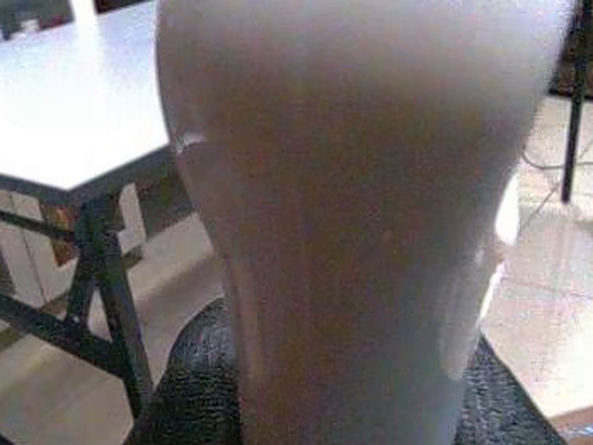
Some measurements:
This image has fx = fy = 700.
Is it the case that the surface at column 16, row 46 lies farther from the camera than the surface at column 501, row 231? -> Yes
Find the depth of the surface at column 213, row 408. -> 6.5 centimeters
What's the depth to the surface at column 229, row 444? -> 6.3 centimeters
dist the surface at column 229, row 444 to the surface at column 558, row 9? -> 4.9 centimeters
Which of the surface at column 558, row 9 and the surface at column 0, row 33 is at the front, depth-wise? -> The surface at column 558, row 9
